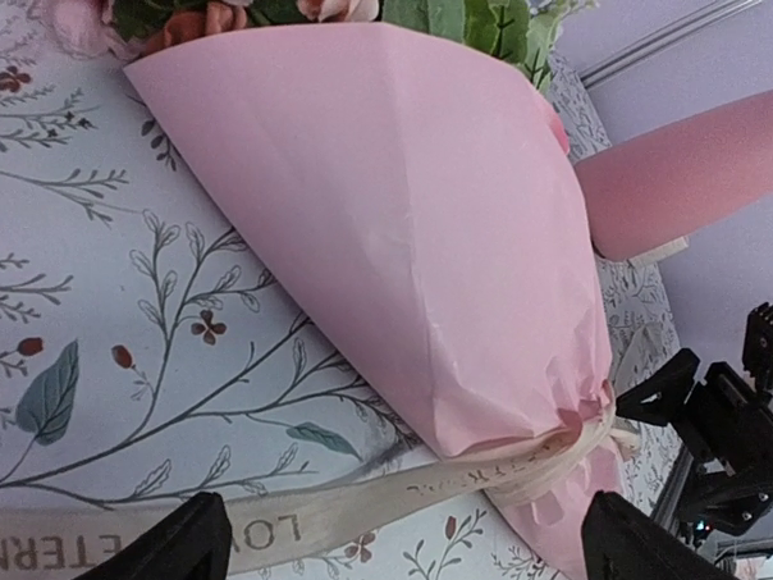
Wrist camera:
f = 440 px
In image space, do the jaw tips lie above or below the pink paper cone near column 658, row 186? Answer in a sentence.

In the picture, the jaw tips are below the pink paper cone near column 658, row 186.

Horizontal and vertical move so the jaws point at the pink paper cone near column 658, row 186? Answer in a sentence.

Before approaching the pink paper cone near column 658, row 186, the arm must first move 241mm to the right and 32mm up.

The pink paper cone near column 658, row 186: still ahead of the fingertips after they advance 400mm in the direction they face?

No.

